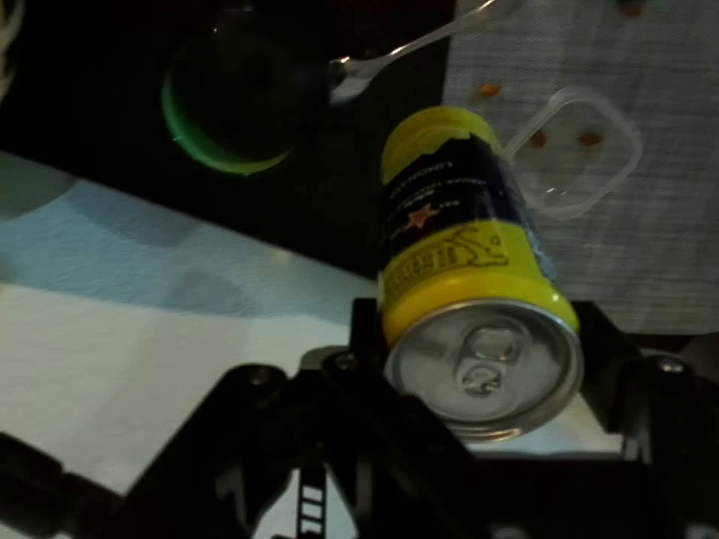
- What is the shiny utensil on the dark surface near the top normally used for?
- It is a spoon, normally used for eating, stirring or serving food.
- Please tell me the depth of the red star at column 421, row 216 as seen from the camera.
- Maybe 15.8 centimeters.
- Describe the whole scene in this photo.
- A dim view from a gripper shows a yellow and dark blue drink can with its silver top facing the camera. Behind it are a dark surface with a shiny spoon and a round dark object with a green edge, and a grey woven surface with a small clear plastic container and a few small orange-brown pieces. A pale surface with bluish shadows lies on the left.
- Measure the straight-line distance from the red star at column 421, row 216 to the surface at column 672, row 230.
- My estimate is 42.3 centimeters.
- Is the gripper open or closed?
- Its jaws are open around the sides of the can.
